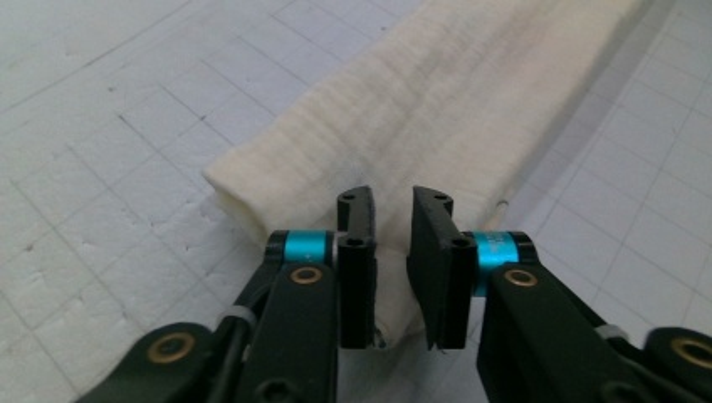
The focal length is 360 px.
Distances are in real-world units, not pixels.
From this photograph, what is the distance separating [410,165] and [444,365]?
60 mm

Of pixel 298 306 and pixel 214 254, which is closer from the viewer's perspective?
pixel 298 306

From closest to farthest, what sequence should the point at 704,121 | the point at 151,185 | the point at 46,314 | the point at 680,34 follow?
the point at 46,314 < the point at 151,185 < the point at 704,121 < the point at 680,34

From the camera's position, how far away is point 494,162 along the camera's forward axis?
0.398 feet

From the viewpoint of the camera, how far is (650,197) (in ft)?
0.438

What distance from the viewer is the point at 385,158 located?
0.114 metres

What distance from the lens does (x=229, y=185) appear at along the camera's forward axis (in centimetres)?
10.1

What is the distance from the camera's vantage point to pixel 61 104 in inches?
5.35

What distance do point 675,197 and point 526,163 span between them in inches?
2.36

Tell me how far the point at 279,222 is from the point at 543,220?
0.090 m

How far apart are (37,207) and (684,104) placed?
25.3cm

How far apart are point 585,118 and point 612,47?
5.3 centimetres

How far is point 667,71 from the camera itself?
0.550 ft

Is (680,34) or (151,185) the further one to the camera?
(680,34)

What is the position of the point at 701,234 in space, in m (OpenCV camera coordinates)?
(0.122, 0.012, 0.127)

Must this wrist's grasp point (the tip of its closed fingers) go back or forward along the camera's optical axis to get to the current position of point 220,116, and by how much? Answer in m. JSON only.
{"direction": "forward", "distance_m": 0.025}

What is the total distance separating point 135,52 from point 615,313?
20.1 cm

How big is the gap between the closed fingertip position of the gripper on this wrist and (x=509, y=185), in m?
0.043

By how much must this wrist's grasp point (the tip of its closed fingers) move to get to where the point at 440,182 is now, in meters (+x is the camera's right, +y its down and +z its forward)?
(0.016, -0.012, 0.001)

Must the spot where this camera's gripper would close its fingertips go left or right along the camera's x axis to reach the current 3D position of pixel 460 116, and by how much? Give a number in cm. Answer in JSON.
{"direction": "right", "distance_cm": 2.9}

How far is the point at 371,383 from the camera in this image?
98 mm

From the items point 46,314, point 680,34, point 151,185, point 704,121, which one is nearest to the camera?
point 46,314

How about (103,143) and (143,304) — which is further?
(103,143)

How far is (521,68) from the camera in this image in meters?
0.155

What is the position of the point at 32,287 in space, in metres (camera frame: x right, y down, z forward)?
(-0.093, 0.025, 0.104)

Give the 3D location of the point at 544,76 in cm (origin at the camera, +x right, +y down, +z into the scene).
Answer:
(8.2, -5.3, 15.5)

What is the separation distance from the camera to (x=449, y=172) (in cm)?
11.7
